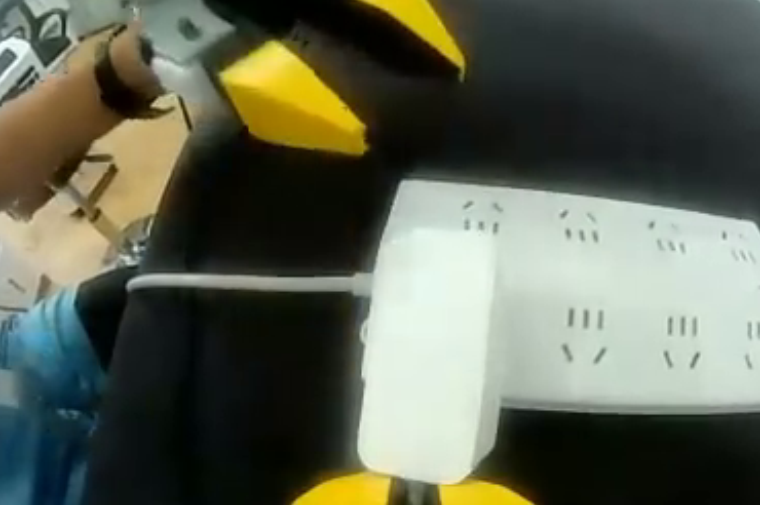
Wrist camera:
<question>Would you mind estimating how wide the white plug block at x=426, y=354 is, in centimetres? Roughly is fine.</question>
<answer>3 centimetres</answer>
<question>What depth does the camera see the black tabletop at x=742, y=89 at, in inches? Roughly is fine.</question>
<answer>11 inches</answer>
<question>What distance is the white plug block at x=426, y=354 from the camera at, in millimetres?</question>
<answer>112 millimetres</answer>
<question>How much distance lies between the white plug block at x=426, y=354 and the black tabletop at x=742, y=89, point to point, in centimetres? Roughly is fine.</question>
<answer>39 centimetres</answer>
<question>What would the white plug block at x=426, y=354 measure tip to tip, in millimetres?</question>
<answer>69 millimetres</answer>
